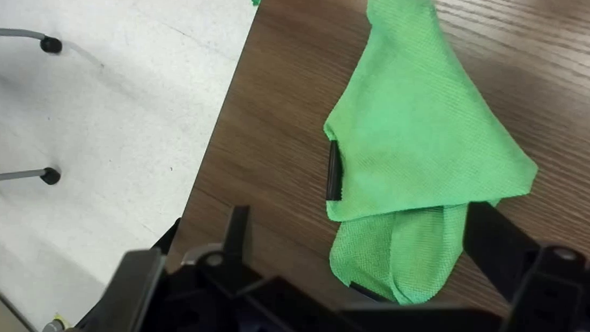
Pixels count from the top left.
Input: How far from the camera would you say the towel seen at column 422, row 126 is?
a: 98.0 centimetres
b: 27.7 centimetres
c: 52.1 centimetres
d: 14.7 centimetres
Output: b
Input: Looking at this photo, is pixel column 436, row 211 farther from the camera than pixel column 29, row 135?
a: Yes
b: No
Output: b
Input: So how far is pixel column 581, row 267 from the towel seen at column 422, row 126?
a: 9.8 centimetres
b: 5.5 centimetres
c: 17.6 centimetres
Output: c
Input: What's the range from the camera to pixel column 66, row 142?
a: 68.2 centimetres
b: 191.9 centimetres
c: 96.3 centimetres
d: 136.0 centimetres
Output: d
